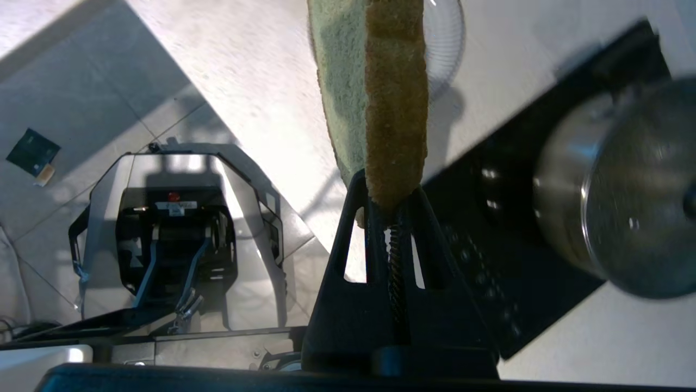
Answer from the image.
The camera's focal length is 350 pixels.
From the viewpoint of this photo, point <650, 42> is 48 centimeters away.
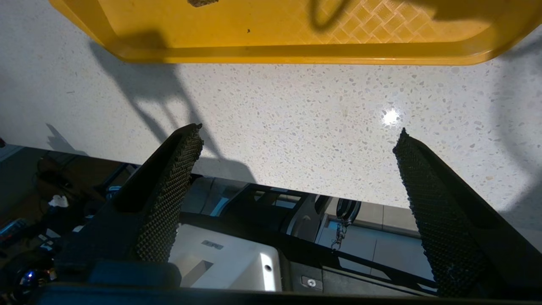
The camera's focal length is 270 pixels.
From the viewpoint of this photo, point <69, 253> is 6 centimeters away.
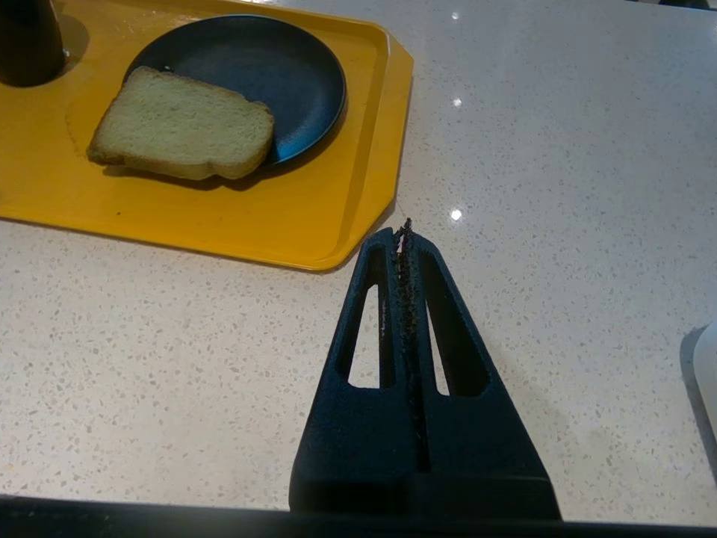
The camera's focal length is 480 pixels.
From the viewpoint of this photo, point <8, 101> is 44 centimeters away.
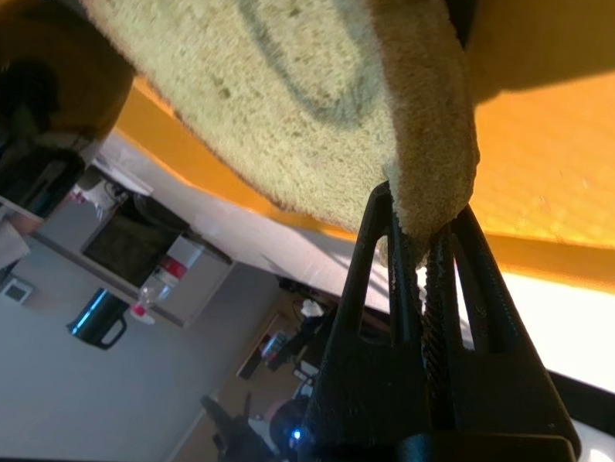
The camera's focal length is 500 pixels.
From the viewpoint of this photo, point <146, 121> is 35 centimeters away.
